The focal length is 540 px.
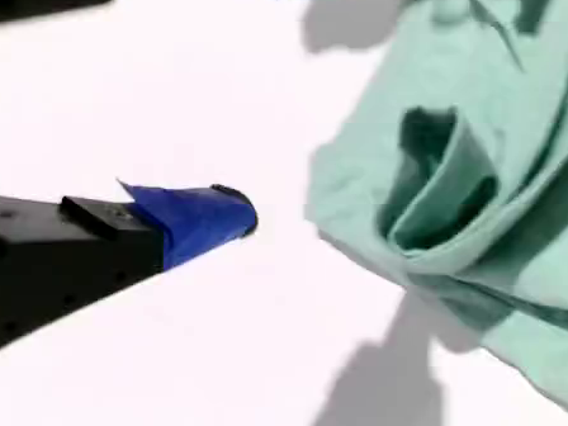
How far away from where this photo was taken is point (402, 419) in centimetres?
17.3

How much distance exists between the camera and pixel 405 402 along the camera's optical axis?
0.565ft

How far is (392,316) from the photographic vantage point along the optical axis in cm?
17.6

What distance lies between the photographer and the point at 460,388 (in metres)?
0.16

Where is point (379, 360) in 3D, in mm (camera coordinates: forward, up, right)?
(179, -54, 32)

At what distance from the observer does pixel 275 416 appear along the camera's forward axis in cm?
20.6

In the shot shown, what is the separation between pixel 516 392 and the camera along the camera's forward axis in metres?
0.15

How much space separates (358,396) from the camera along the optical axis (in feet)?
0.60

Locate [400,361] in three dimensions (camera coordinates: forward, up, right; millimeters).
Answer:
(174, -53, 38)

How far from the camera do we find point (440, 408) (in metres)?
0.17

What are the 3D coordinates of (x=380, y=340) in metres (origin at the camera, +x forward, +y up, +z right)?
(0.178, -0.047, 0.032)

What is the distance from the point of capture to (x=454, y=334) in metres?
0.16
